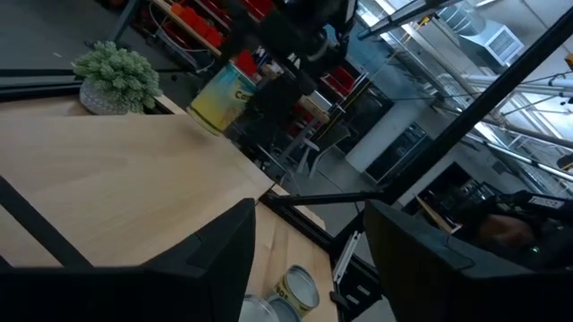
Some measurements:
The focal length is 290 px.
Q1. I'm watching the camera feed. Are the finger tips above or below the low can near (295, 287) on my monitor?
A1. above

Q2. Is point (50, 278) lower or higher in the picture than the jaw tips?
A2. lower

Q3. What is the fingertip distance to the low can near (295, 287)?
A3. 0.450 m

